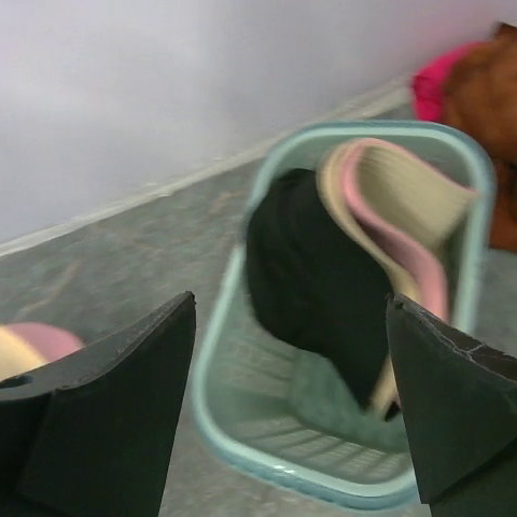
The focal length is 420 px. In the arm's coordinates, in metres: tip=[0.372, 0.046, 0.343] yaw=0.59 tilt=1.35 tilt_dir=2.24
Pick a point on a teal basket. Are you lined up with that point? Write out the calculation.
Teal basket: pixel (277, 414)
Spot straight below the gripper: (383, 392)
Gap right in the picture ≈ -0.117 m
Gap up in the picture ≈ -0.007 m
Picture right, in the arm's axes = (cos(yaw), sin(yaw)) = (cos(0.59), sin(0.59)) = (0.831, 0.556)
Picture up, in the arm's axes = (-sin(yaw), cos(yaw)) = (-0.556, 0.831)
Move = gap right × picture right + gap up × picture up = -0.117 × (0.831, 0.556) + (-0.007) × (-0.556, 0.831) = (-0.093, -0.071) m
New position = tip + move = (0.372, 0.046) + (-0.093, -0.071) = (0.279, -0.025) m
Distance to move = √((-0.093)² + (-0.071)²) = 0.117 m
Lined up (within 0.02 m)? 0.117 ≥ 0.02, so no
